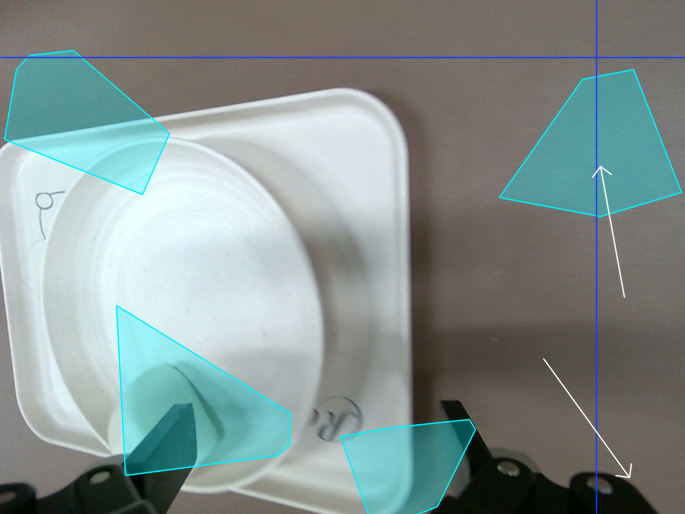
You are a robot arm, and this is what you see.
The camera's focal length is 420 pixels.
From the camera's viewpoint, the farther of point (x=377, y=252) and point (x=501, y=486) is point (x=377, y=252).
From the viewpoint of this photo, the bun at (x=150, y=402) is 240 mm away.
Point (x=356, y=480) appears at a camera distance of 229 mm.
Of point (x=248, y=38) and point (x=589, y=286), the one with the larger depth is point (x=248, y=38).
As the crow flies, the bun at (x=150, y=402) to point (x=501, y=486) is 210 mm.
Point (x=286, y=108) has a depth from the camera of 219 mm.
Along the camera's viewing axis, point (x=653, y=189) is 169 mm out.
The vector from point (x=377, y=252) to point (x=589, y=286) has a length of 97 mm.
